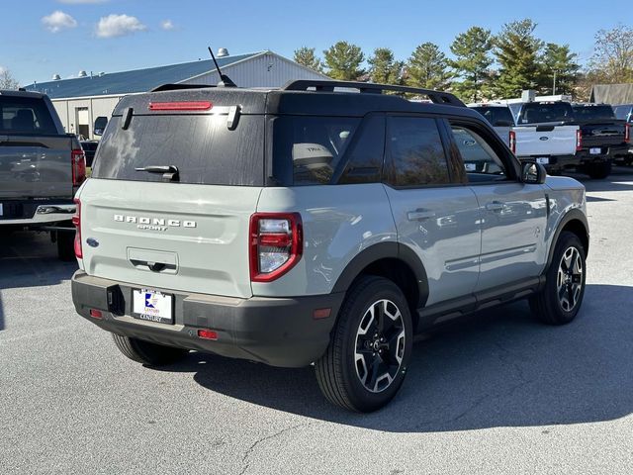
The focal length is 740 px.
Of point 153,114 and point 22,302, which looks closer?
point 153,114

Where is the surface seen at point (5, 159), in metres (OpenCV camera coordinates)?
(-3.47, -0.87, 8.24)

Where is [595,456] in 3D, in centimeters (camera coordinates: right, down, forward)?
(146, 114, 386)

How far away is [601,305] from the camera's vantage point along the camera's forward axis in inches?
279

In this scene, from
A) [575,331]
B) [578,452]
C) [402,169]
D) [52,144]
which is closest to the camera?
[578,452]

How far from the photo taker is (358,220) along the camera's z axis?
13.8ft

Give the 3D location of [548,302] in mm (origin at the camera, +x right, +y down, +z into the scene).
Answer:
(1954, 546, 6230)

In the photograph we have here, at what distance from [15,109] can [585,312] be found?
7139 mm

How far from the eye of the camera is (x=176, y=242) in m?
4.11

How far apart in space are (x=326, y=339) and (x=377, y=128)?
138 centimetres

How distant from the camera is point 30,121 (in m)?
9.48

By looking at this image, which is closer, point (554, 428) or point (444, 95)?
point (554, 428)

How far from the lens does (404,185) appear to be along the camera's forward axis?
185 inches

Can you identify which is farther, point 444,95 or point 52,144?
point 52,144

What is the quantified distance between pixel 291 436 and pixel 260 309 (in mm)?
785

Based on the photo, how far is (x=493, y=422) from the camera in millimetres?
4305

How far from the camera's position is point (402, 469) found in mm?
3709

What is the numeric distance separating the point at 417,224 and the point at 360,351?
0.90 m

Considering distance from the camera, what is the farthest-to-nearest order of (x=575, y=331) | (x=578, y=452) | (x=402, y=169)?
(x=575, y=331) > (x=402, y=169) > (x=578, y=452)

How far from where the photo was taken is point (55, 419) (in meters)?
4.32

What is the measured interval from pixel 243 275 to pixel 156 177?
2.87ft

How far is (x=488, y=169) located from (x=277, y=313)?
271 cm

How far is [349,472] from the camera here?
144 inches
